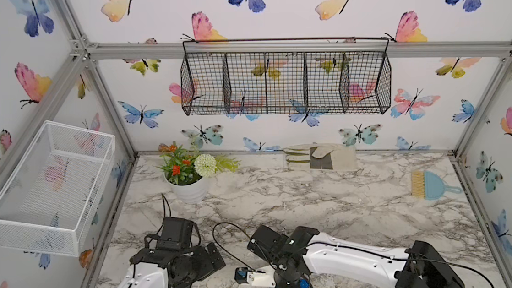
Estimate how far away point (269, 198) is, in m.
1.118
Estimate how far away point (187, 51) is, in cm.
93.7
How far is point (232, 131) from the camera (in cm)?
120.6
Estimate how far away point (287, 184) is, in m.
1.146
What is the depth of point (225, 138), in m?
1.233
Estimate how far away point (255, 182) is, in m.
1.149
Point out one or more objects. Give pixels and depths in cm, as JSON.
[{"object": "blue dustpan brush", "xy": [427, 185], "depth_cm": 113.8}, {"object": "potted flower plant", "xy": [186, 172], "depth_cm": 98.0}]
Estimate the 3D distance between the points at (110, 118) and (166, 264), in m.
0.707
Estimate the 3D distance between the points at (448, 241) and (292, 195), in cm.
48.3
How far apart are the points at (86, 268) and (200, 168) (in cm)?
44.5
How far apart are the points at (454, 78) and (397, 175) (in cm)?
34.3
